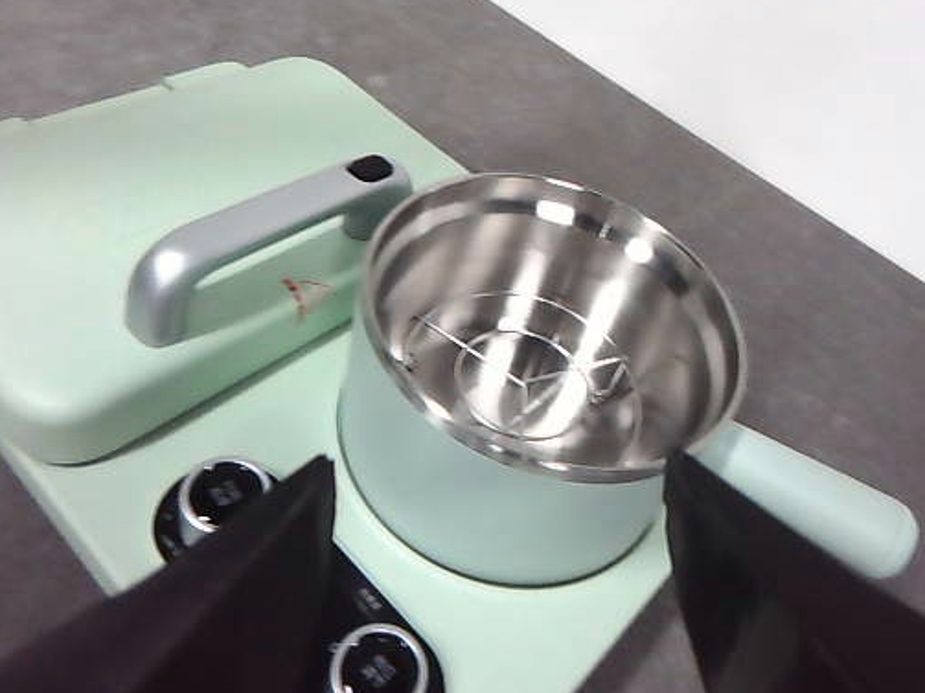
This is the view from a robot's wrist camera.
Prompt: In the left-right direction, how far is the steamer at (539, 377) from the fingers?
Response: 0.02m to the right

